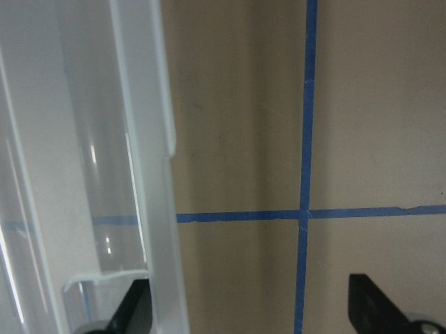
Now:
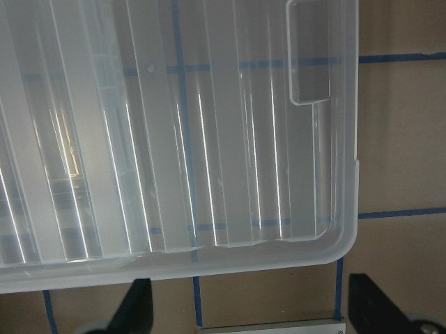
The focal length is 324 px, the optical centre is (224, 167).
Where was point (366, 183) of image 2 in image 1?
out of view
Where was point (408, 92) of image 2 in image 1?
[379, 253]
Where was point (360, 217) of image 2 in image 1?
out of view
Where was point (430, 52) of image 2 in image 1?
[409, 206]
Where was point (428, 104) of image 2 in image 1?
[406, 266]
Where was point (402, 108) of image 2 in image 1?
[372, 272]
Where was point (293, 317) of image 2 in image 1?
out of view
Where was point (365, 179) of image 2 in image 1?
out of view
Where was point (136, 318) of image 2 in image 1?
on the gripper
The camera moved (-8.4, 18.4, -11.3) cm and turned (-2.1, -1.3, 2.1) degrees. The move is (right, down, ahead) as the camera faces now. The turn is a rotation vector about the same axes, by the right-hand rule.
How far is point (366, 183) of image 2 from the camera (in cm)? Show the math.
In image 1: out of view, so can't triangulate
Depth by eye: about 50.4 cm
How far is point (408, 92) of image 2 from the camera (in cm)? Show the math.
In image 1: (379, 253)
Lens distortion: small
Corrected for the turn = (379, 253) rotated by (2.1, 1.3, -2.1) degrees = (390, 235)
Shift in y = 235 - 92 = 143 px
Pixels from centre = 235 - 167 = 68 px
Depth = (focal length * move down - pixels from centre * move ahead) / shift = (324 * 18.4 - 68 * (-11.3)) / 143 = (5961.6 - (-768.4)) / 143 = 6730 / 143 = 47.1 cm
